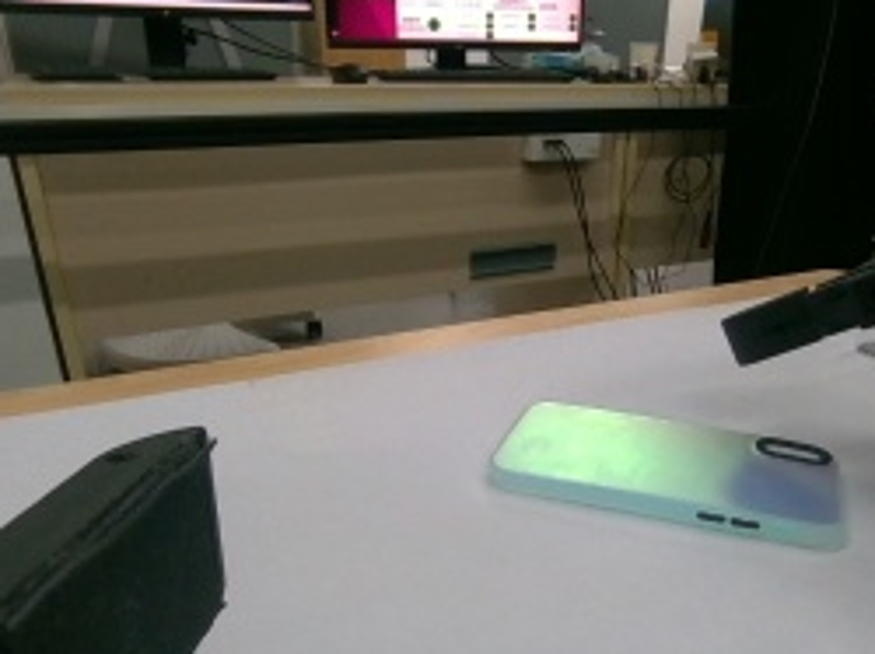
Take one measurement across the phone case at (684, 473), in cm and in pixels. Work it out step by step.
Physical size ≈ 14.2 cm
Edges: (506, 442), (841, 501)
Size in pixels = sqrt((841 - 506)^2 + (501 - 442)^2) = 340 px
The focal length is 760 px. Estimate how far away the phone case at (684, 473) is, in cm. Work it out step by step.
Depth = focal length * physical size / size in pixels = 760 * 14.2 / 340 = 31.7 cm
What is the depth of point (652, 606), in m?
0.260
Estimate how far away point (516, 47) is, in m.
1.812
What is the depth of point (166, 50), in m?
1.661
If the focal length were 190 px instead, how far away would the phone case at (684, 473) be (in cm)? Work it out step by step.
Depth = focal length * physical size / size in pixels = 190 * 14.2 / 340 = 7.9 cm
